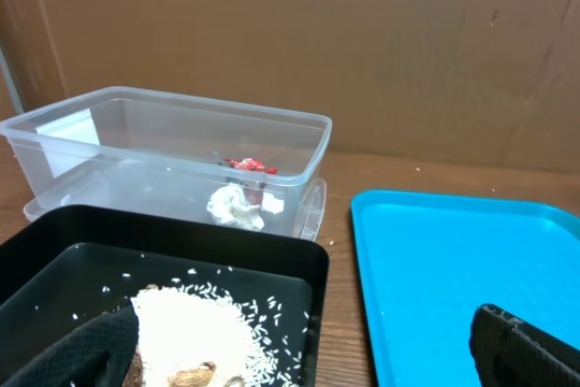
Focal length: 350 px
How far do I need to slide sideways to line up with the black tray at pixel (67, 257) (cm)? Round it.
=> Left: 23 cm.
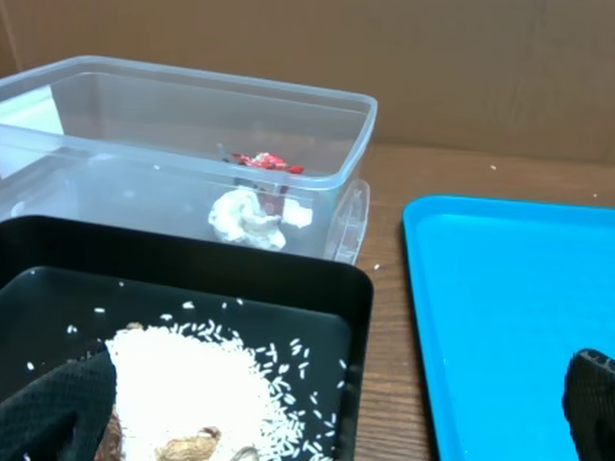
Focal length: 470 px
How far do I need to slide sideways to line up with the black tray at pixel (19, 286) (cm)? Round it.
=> Left: 23 cm.
